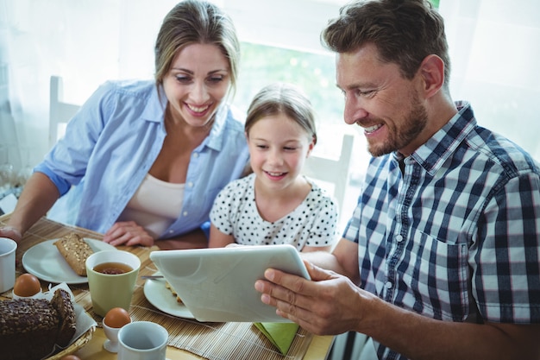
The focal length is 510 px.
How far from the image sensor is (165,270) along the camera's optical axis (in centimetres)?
96

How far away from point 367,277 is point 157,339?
71 cm

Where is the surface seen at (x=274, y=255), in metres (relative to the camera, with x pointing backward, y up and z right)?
(-0.93, -0.14, 0.01)

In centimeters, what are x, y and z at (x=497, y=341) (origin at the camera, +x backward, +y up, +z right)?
(-110, -35, 49)

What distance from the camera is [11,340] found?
86 centimetres

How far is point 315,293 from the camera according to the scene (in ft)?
3.38

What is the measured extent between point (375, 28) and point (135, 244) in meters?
0.88

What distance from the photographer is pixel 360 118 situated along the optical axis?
133 centimetres

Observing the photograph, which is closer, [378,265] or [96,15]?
[378,265]

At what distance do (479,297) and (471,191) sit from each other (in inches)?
9.3

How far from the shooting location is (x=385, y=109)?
4.19 feet

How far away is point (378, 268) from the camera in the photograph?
139 centimetres

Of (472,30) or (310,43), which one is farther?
(310,43)

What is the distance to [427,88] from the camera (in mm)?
1264

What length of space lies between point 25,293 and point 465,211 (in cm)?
98

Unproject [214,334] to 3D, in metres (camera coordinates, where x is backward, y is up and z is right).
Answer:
(-1.10, -0.33, -0.12)

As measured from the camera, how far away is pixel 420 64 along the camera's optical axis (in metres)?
1.24

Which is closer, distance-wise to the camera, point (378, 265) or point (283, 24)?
point (378, 265)

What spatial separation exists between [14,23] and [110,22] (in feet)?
1.54

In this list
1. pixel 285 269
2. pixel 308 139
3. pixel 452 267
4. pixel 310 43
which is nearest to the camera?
pixel 285 269

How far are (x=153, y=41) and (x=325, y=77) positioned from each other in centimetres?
144

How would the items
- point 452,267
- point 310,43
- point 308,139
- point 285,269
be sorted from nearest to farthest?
point 285,269
point 452,267
point 308,139
point 310,43

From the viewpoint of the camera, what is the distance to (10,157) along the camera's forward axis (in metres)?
2.58
